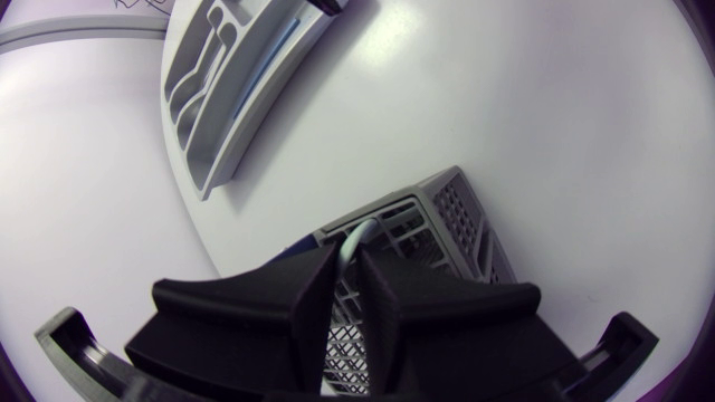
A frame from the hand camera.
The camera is 0.216 metres above the table.
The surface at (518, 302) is 0.170 metres above the table.
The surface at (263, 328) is 0.196 metres above the table.
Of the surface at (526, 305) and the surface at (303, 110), the surface at (526, 305) is higher.
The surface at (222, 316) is 0.201 metres above the table.
